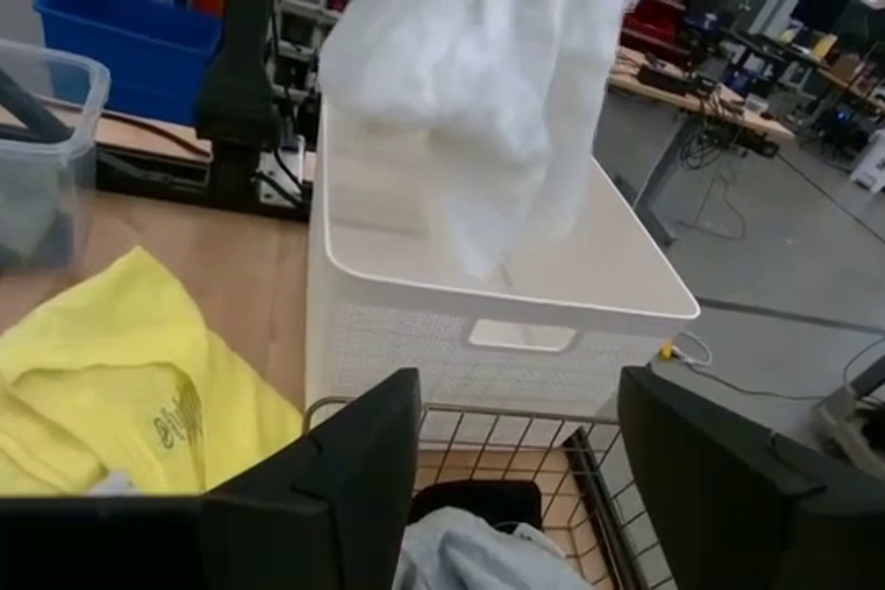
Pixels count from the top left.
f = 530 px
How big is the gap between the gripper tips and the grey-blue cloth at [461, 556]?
22.3 cm
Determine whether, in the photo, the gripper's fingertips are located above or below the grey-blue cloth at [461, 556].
above
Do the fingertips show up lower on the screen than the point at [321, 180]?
yes
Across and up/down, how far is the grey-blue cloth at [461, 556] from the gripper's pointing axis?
left 1.3 cm / down 18.2 cm
